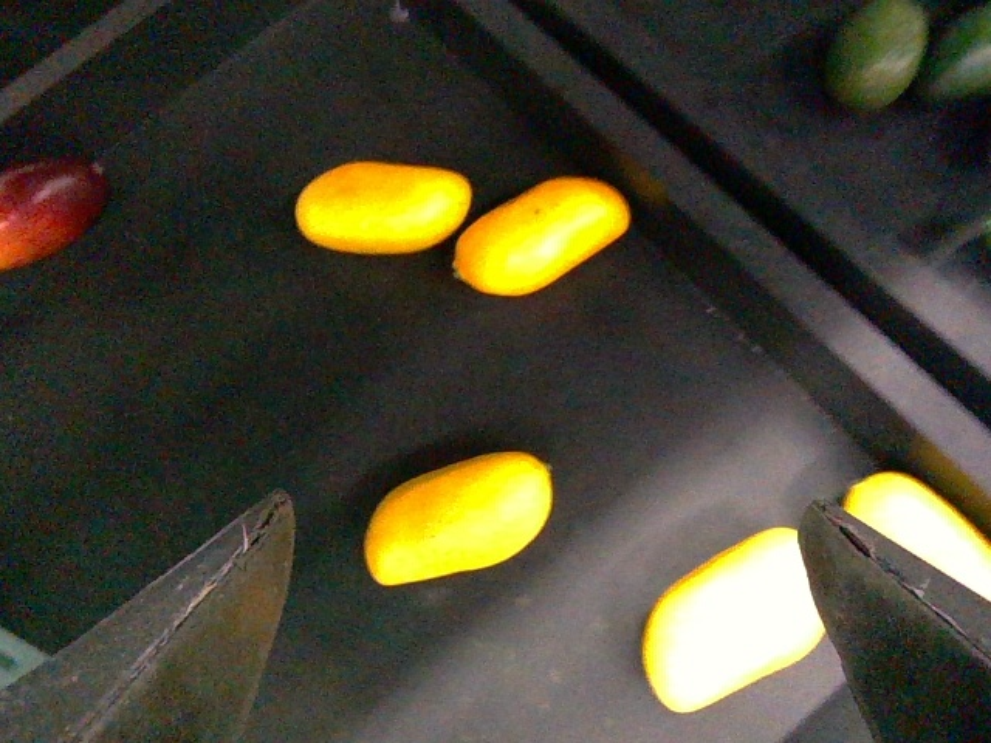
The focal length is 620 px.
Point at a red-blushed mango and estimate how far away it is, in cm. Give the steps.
Position in the image: (48, 209)
Edges: (54, 160), (54, 254)
Apparent size = 254 − 160 = 94 px
Real size ≈ 6.8 cm
Distance = focal length × real size ÷ apparent size = 620 × 6.8 ÷ 94 = 44.9 cm
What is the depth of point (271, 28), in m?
0.51
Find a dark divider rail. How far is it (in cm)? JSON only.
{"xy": [744, 262], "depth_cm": 34.8}
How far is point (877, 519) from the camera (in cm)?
32.4
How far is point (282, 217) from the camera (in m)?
0.46
